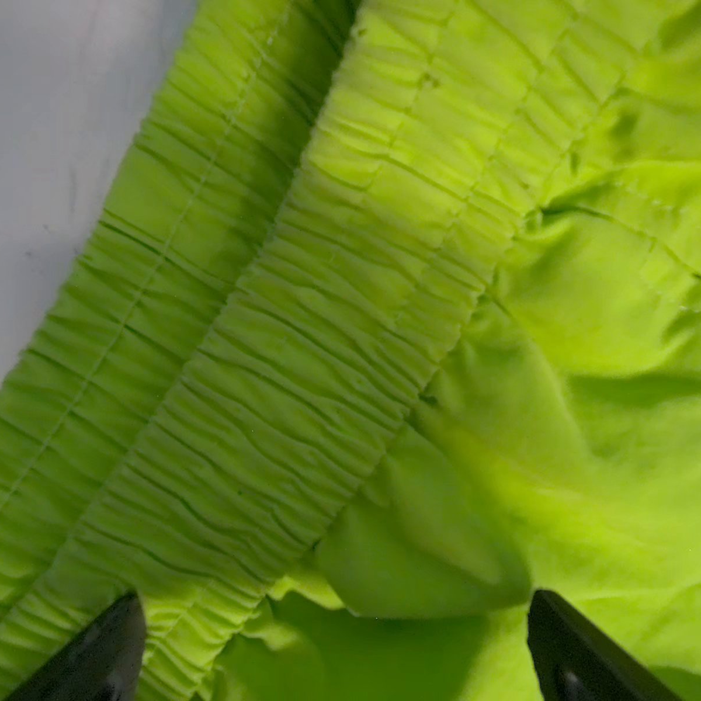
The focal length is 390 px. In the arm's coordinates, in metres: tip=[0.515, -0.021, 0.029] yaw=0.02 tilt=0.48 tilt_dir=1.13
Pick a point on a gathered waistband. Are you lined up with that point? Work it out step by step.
Gathered waistband: at (304, 364)
Where the gripper would land: (328, 600)
Gap right in the image ≈ -0.007 m
Gap up in the image ≈ 0.054 m
Image right, in the arm's axes = (cos(yaw), sin(yaw)) = (cos(0.02), sin(0.02)) = (1.000, 0.020)
Image up, in the arm's axes = (-sin(yaw), cos(yaw)) = (-0.020, 1.000)
Move = gap right · image right + gap up · image up = -0.007 · (1.000, 0.020) + 0.054 · (-0.020, 1.000) = (-0.008, 0.054) m
Target = tip + move = (0.515, -0.021) + (-0.008, 0.054) = (0.507, 0.033) m
Distance to move = √((-0.008)² + 0.054²) = 0.055 m
Lined up (within 0.02 m)? 0.055 ≥ 0.02, so no
